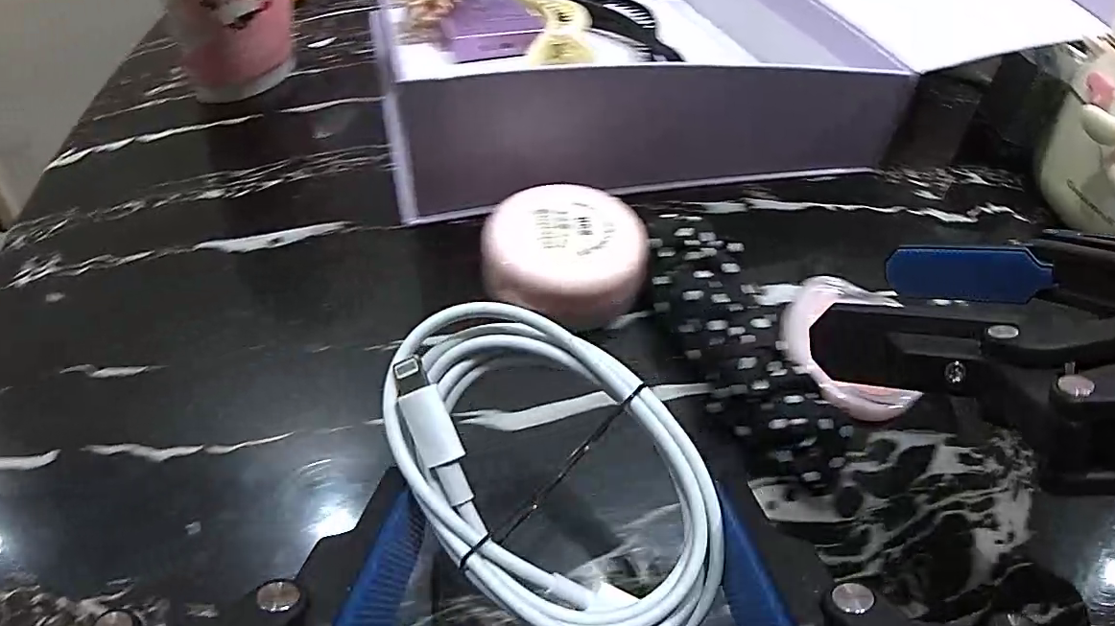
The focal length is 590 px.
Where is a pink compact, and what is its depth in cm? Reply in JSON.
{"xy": [563, 249], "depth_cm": 17.0}
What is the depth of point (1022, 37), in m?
0.217
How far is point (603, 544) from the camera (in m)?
0.139
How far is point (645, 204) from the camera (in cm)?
22.2
